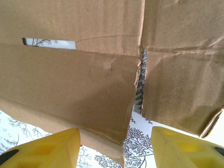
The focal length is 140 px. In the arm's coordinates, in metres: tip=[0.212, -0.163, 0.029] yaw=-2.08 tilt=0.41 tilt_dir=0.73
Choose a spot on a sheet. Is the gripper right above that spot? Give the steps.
Sheet: at (70, 80)
Going straight down, the gripper lands at: (115, 134)
Error right in the image ~ -0.040 m
Error up in the image ~ 0.031 m
Image right, in the arm's axes = (cos(yaw), sin(yaw)) = (cos(-2.08), sin(-2.08)) = (-0.487, -0.873)
Image up, in the arm's axes = (-sin(yaw), cos(yaw)) = (0.873, -0.487)
Move = error right * image right + error up * image up = -0.040 * (-0.487, -0.873) + 0.031 * (0.873, -0.487) = (0.047, 0.020) m
New position = tip + move = (0.212, -0.163) + (0.047, 0.020) = (0.259, -0.143) m
Distance to move = sqrt(0.047**2 + 0.020**2) = 0.051 m
Lined up (within 0.02 m)? 0.051 >= 0.02, so no
